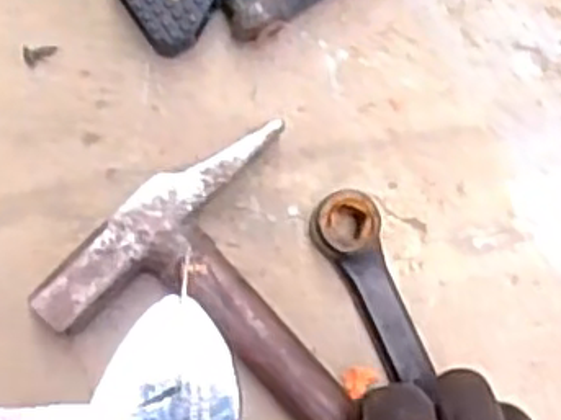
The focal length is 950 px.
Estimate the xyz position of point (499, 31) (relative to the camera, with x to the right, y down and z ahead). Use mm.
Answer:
(98, -80, 421)

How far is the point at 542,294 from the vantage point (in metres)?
0.413

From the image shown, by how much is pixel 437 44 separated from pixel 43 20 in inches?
6.73

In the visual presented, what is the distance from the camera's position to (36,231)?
15.86 inches

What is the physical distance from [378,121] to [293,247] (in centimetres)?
6.7

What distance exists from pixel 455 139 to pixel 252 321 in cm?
12.1

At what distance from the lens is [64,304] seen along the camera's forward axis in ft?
1.237

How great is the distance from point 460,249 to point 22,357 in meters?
0.189

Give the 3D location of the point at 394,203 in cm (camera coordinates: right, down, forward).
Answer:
(5.0, -0.3, 41.3)

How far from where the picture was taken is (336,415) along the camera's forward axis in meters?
0.381

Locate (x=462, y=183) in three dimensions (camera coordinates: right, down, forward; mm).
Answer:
(80, -12, 416)

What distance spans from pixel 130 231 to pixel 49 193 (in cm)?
4.6

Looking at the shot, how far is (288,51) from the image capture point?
41.4 cm

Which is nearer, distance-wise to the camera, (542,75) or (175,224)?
(175,224)

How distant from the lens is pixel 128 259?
0.382 m

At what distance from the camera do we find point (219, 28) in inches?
16.14

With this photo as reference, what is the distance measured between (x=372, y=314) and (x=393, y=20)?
130 mm

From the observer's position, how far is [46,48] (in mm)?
408

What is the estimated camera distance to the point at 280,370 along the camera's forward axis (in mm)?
384
